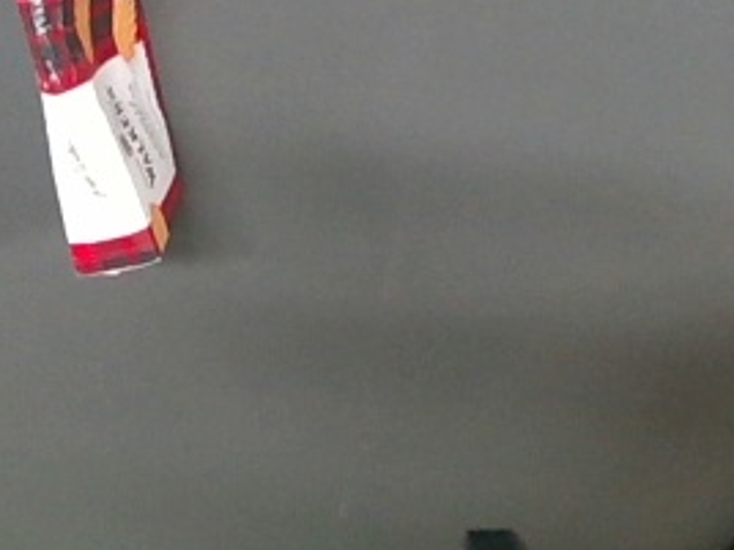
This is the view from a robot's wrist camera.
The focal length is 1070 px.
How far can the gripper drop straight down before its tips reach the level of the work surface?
The drop is 16.7 inches.
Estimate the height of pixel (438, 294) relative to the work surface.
Its height is 0.0 inches.
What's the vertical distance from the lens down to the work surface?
It's 22.1 inches up.
